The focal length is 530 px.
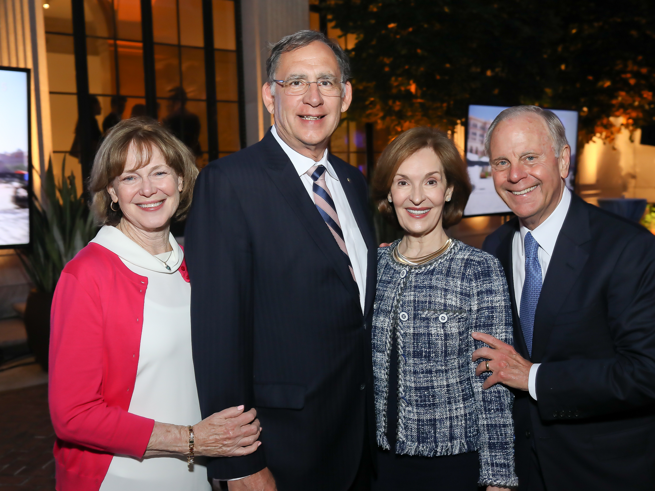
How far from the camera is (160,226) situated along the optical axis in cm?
177

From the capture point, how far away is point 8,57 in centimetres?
630

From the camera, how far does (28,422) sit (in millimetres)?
4204

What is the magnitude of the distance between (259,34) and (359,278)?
7.56 m

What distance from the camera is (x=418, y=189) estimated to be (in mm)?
1973

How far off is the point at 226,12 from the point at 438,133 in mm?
7676

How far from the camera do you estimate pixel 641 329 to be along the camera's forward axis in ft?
5.51

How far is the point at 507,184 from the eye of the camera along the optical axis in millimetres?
1962

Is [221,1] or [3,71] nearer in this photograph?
[3,71]

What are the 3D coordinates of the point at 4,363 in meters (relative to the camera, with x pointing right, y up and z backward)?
(-3.35, -1.23, -5.55)

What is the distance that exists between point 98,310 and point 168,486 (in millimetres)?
611

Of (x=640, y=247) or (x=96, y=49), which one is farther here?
(x=96, y=49)

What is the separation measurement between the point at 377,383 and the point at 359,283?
38 centimetres

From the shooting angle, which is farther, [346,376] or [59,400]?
[346,376]

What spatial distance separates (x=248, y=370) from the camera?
164cm

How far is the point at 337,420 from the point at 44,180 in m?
5.69

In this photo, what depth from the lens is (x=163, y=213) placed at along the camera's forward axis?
5.80 ft

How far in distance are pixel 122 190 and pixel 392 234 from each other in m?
5.21

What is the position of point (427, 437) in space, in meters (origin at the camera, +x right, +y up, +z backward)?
(0.35, -0.66, -1.84)

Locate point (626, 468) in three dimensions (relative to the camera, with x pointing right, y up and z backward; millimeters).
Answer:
(984, -732, -1755)

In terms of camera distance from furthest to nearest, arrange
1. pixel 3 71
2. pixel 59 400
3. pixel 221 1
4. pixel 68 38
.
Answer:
1. pixel 221 1
2. pixel 68 38
3. pixel 3 71
4. pixel 59 400

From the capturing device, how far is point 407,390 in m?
1.87

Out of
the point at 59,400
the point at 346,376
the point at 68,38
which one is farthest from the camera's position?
the point at 68,38
